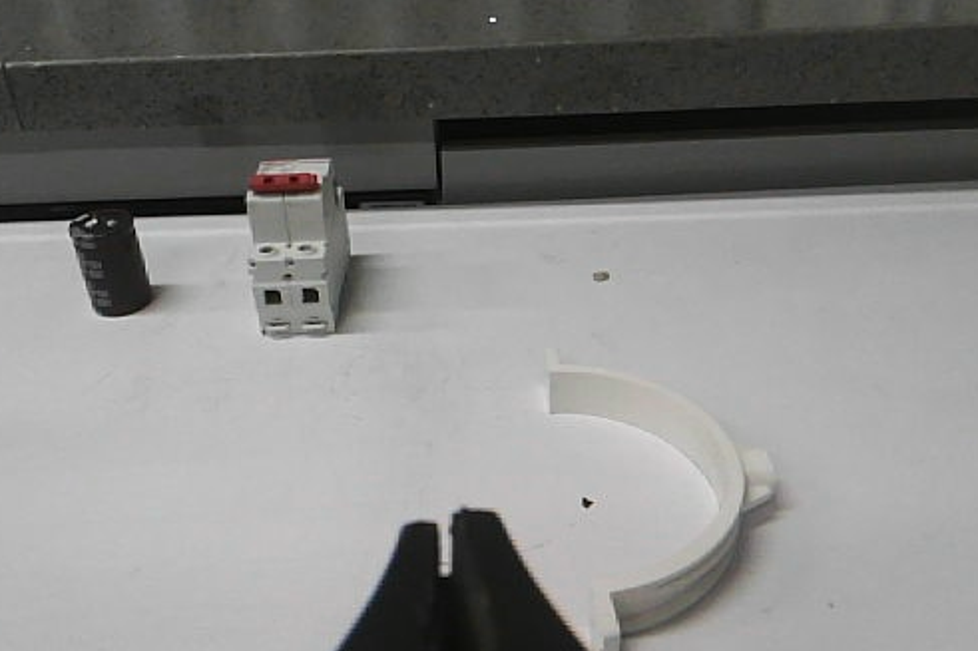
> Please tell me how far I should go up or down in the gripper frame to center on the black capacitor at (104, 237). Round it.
Down: 0.05 metres
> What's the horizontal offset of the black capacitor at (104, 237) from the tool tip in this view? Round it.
Left: 0.17 metres
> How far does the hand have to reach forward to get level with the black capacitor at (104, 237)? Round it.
About 0.35 metres
